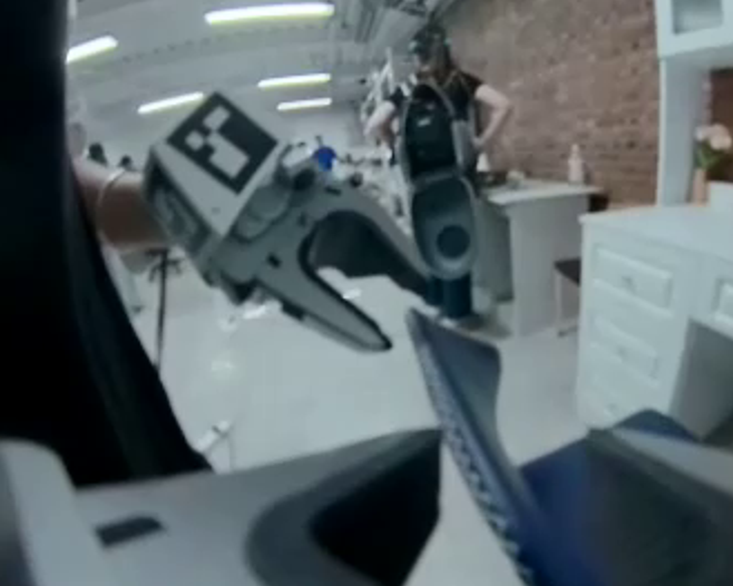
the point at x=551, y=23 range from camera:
5 ft.
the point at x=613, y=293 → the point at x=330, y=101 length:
16 ft.
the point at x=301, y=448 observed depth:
4 ft.
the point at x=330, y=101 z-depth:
15 ft.
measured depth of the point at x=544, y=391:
4 ft.
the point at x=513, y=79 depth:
6 ft.
